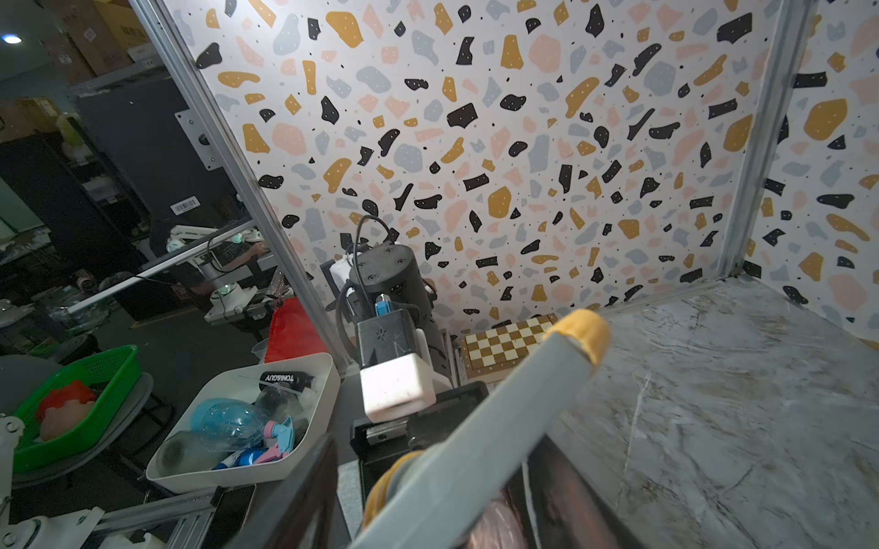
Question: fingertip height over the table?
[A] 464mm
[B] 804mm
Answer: A

